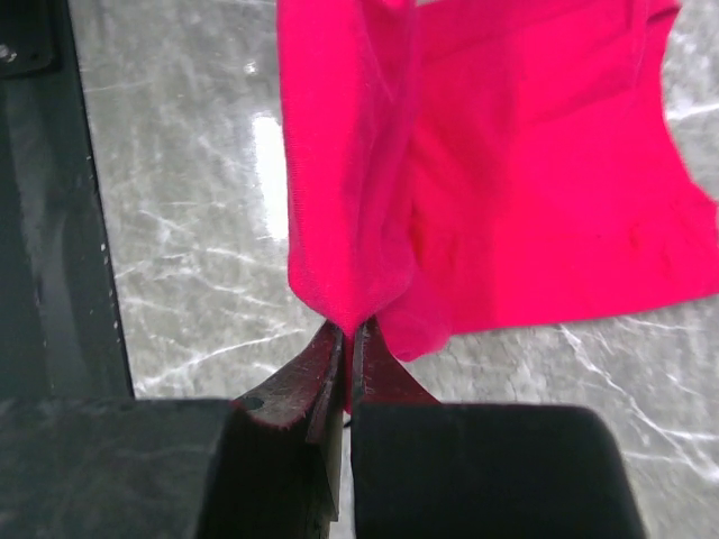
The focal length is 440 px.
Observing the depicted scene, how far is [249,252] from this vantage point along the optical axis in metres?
0.35

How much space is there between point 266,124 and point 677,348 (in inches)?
13.86

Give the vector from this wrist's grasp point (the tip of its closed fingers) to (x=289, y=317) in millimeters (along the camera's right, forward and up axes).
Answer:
(-56, 196, -21)

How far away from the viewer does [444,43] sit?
31.9 centimetres

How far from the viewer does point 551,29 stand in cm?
30.9

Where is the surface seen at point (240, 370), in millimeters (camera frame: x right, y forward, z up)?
(-101, 350, -82)

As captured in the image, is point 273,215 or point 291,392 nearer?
point 291,392

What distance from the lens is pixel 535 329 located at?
329 millimetres

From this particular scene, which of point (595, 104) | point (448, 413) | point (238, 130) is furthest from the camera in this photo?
point (238, 130)

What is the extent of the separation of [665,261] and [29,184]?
0.49m

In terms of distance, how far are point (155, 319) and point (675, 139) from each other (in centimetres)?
42.0

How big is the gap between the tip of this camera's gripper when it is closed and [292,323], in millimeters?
205

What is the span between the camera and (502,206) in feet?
1.04

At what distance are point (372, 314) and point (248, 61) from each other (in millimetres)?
289

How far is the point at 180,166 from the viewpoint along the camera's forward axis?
1.155ft

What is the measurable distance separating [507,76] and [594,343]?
205 millimetres

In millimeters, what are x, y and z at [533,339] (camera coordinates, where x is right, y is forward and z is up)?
(123, 329, -54)

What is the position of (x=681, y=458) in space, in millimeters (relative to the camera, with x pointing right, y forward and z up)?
(230, 321, -141)

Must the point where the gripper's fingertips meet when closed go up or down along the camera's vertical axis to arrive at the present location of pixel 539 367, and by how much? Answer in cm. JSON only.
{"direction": "down", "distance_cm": 5.7}

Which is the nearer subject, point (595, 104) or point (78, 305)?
point (595, 104)

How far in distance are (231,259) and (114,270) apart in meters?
0.10

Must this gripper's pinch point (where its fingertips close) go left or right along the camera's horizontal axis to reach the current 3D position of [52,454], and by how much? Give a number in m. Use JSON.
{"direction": "left", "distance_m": 0.018}

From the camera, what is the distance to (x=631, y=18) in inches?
12.29

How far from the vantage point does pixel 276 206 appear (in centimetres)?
34.5

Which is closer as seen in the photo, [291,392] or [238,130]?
[291,392]

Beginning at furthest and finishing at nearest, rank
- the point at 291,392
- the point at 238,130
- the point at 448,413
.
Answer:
the point at 238,130, the point at 291,392, the point at 448,413

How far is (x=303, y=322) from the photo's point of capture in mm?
345
